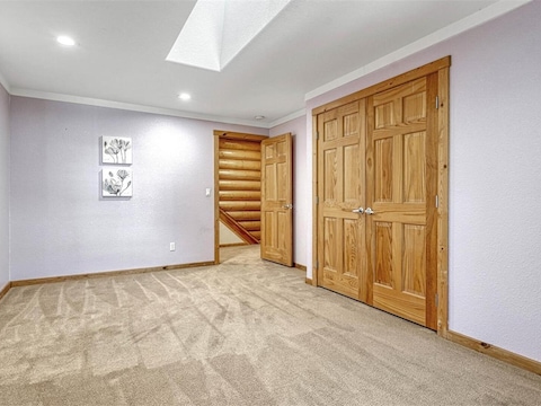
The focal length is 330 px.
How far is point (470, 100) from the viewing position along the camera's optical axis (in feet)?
7.60

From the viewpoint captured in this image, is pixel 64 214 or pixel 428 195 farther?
pixel 64 214

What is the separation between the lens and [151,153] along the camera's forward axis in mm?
4793

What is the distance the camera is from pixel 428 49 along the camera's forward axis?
2593 millimetres

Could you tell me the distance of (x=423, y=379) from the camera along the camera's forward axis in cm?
189

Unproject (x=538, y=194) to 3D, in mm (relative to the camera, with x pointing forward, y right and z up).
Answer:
(1951, 1615, 51)

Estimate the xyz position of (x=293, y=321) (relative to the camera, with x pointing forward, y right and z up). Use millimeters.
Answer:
(2789, 198, -1006)

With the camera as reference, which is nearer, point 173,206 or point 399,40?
point 399,40

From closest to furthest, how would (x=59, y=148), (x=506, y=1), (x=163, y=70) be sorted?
1. (x=506, y=1)
2. (x=163, y=70)
3. (x=59, y=148)

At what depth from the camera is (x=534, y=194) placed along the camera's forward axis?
6.45ft

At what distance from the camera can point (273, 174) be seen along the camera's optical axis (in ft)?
17.9

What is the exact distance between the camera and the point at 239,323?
2771 millimetres

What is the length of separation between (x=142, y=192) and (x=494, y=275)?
4.23 m

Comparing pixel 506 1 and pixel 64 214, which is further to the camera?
pixel 64 214

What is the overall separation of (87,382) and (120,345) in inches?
18.7

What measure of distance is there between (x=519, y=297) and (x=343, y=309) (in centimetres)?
143

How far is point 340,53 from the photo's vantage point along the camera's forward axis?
291 cm

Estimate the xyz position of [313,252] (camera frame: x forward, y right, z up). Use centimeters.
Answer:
(395, 52, -59)

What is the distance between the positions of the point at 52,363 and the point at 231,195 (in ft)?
18.0

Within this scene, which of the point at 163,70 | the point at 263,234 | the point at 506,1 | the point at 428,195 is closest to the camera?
the point at 506,1

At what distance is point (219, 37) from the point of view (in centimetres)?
327

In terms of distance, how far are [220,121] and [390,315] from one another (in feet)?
12.5

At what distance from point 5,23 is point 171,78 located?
1.43 meters
